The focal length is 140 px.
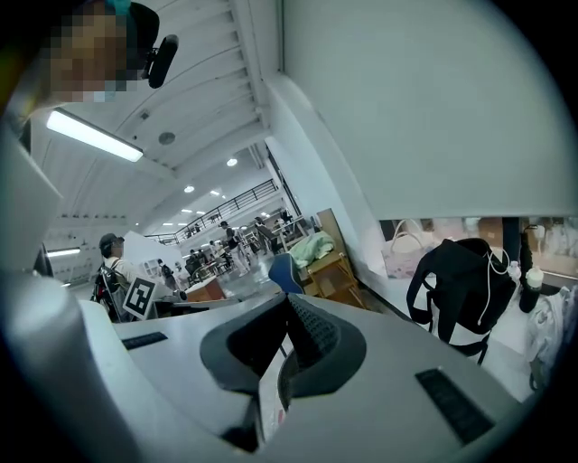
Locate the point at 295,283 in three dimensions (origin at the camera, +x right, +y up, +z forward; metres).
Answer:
(0.065, -0.405, 1.017)

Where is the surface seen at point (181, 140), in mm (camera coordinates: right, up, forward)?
(-1597, 1365, 1512)

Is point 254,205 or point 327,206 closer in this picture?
point 327,206

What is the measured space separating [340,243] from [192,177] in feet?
8.756

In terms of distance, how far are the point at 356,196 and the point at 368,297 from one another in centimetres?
100.4

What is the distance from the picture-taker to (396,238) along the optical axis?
75.7cm

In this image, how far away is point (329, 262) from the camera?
2.938 ft

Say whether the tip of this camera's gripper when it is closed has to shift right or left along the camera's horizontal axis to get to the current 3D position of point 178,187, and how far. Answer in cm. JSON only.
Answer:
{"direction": "left", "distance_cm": 201.5}

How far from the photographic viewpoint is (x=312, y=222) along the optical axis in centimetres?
224.7

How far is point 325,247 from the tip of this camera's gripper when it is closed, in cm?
107.4

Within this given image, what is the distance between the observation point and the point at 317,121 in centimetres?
97.3

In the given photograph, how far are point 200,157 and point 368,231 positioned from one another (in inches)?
107.97

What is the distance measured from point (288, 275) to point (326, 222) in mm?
905

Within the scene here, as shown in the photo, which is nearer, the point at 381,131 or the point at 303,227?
the point at 381,131

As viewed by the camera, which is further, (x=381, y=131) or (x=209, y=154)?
(x=209, y=154)

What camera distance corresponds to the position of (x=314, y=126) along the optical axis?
38.56 inches

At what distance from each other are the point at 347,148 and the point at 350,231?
26.82 inches

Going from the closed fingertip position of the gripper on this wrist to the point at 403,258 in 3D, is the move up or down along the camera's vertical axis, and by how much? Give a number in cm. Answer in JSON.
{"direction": "down", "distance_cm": 10.0}

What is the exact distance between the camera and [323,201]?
145.4 centimetres

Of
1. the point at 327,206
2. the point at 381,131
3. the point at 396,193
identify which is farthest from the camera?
the point at 327,206

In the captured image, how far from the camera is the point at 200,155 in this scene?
6.589 feet

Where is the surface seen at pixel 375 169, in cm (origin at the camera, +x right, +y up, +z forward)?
(56.7, 39.9, 74.7)

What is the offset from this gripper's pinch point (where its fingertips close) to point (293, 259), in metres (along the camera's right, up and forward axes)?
(0.063, -0.192, 1.042)

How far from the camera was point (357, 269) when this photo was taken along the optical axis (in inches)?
52.92

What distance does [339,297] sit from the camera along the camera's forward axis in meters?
1.343

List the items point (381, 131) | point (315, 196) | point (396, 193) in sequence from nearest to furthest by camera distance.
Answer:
point (381, 131) → point (396, 193) → point (315, 196)

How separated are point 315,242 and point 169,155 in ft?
8.401
